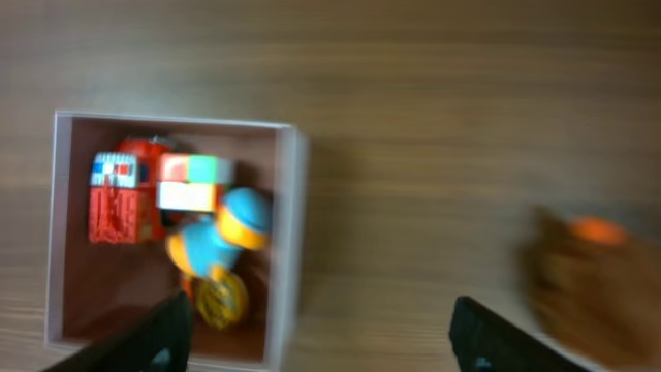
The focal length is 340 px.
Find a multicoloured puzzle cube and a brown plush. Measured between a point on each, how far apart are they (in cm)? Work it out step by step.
Multicoloured puzzle cube: pixel (196, 176), depth ≈ 29.0 cm
Brown plush: pixel (593, 277), depth ≈ 27.5 cm
Difference across the image ≈ 34.4 cm
Depth difference = 29.0 - 27.5 = 1.5 cm
Straight-line distance = √(difference across the image² + depth difference²) = √(34.4² + 1.5²) = 34.4 cm
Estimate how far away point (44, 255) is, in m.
0.358
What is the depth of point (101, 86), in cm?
35.1
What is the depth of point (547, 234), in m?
0.320
